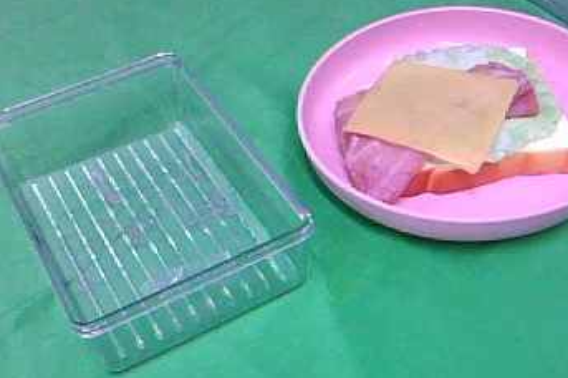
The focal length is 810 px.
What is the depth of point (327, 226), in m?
0.491
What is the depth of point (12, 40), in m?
0.642
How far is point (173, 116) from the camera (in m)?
0.557
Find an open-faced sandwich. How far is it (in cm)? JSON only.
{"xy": [461, 116], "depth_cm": 50.3}
